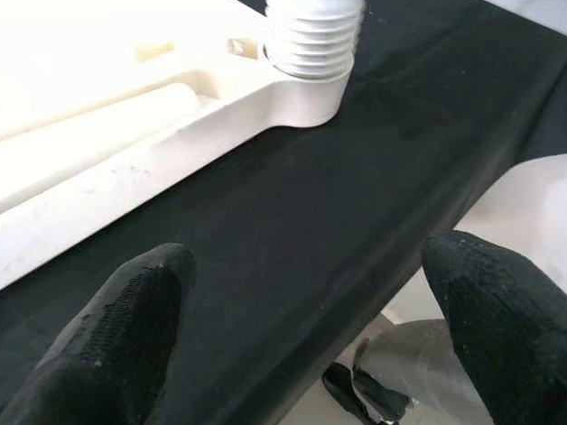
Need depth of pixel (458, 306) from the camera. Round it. 8 cm
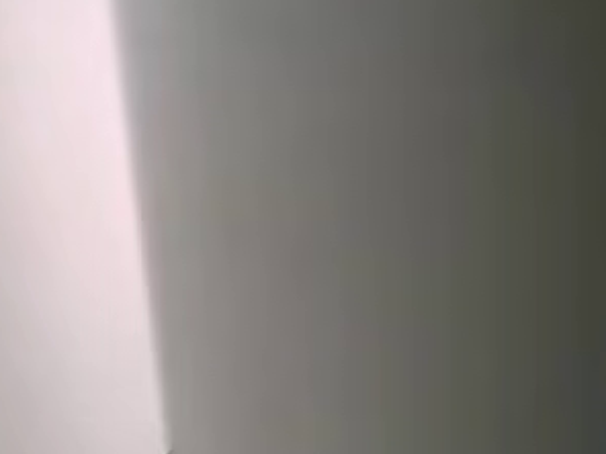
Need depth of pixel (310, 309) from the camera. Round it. 6 cm
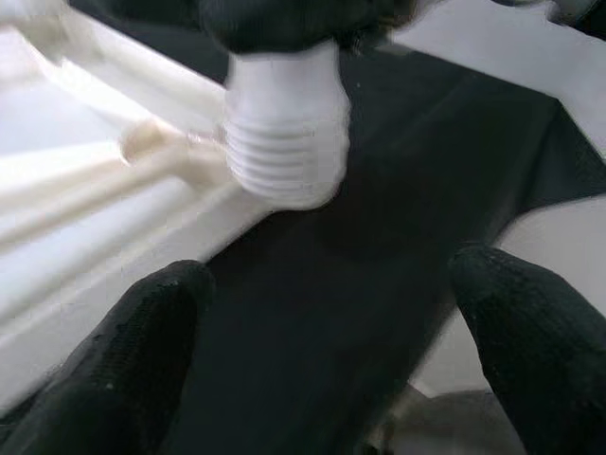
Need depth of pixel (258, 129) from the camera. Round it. 14 cm
